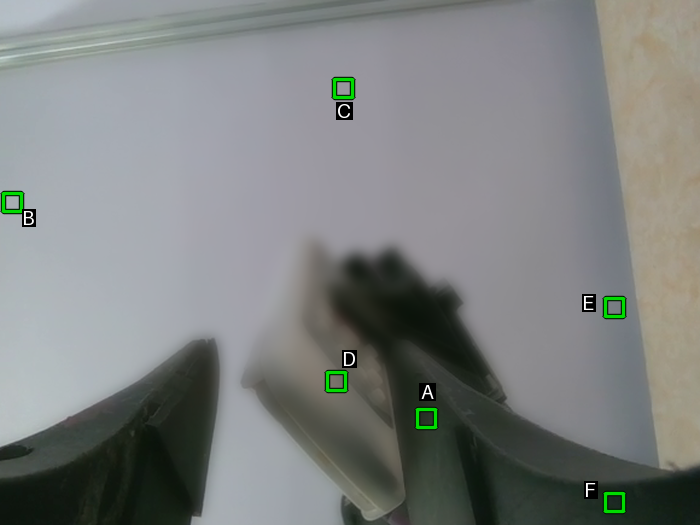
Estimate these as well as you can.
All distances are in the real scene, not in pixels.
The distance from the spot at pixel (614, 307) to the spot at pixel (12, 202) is 89 centimeters.
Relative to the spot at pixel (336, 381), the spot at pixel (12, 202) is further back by 64 centimeters.
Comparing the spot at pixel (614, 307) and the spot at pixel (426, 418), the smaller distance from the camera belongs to the spot at pixel (426, 418).
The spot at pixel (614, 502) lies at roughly 5 centimeters from the camera.
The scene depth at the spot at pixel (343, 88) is 77 centimeters.
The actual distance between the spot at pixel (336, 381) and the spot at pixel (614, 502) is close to 9 centimeters.
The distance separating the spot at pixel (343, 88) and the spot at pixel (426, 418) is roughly 73 centimeters.
